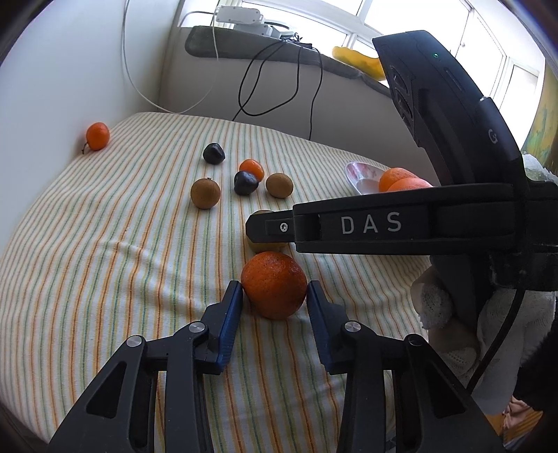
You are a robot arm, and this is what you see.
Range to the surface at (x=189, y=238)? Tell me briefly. Roughly 14.7 cm from the viewpoint.
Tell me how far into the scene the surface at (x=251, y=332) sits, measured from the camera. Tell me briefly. I'd say 10.9 cm.
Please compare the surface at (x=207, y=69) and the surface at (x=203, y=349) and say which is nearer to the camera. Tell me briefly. The surface at (x=203, y=349) is closer.
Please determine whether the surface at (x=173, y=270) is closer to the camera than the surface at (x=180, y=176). Yes
